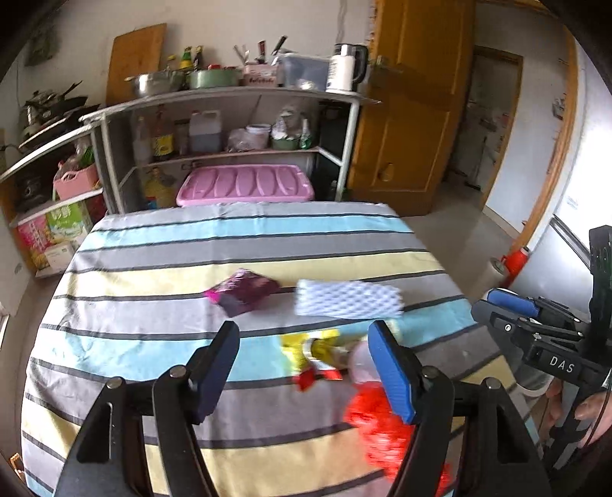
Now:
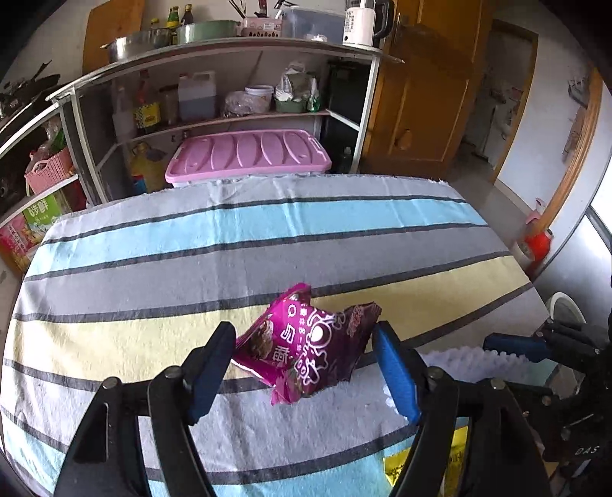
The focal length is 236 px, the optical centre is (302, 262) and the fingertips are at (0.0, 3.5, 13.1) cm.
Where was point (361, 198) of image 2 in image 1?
[304, 215]
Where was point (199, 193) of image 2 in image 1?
[205, 210]
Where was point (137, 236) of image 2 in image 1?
[166, 231]
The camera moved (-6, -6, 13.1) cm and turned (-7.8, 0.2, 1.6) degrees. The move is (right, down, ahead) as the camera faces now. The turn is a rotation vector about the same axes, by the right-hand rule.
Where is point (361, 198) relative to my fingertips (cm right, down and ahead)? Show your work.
Same point in image 1: (304, 215)
Lens distortion: small
Without the rotation = (304, 215) rotated by (7.8, -0.2, -1.6) degrees = (301, 180)
Disparity in x = 301 - 361 = -60 px
Pixels from centre = 301 - 302 = -1 px
Depth = (focal length · move right - pixels from centre · move ahead) / disparity = (236 · (-6) - (-1) · 13.1) / (-60) = (-1416 - (-13.1)) / (-60) = -1402.9 / (-60) = 23.4 cm
Right of the camera ≈ 6.2 cm
Down from the camera ≈ -6.7 cm
Offset = (right, down, depth) - fingertips = (6.2, -6.7, 23.4) - (0.0, 3.5, 13.1) = (6.2, -10.2, 10.3) cm
Would closing now pinch that exact spot? no
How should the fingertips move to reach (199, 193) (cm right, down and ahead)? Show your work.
Same point in image 1: (205, 210)
Lens distortion: significant, but it mostly cancels in the depth
Without the rotation = (205, 210) rotated by (7.8, -0.2, -1.6) degrees = (198, 178)
Disparity in y = 178 - 193 = -15 px
Pixels from centre = 178 - 262 = -84 px
Depth = (focal length · move down - pixels from centre · move ahead) / disparity = (236 · (-6) - (-84) · 13.1) / (-15) = (-1416 - (-1100.4)) / (-15) = -315.6 / (-15) = 21.0 cm
Right of the camera ≈ -10.3 cm
Down from the camera ≈ -6.8 cm
Offset = (right, down, depth) - fingertips = (-10.3, -6.8, 21.0) - (0.0, 3.5, 13.1) = (-10.3, -10.3, 7.9) cm
Would closing now pinch that exact spot? no
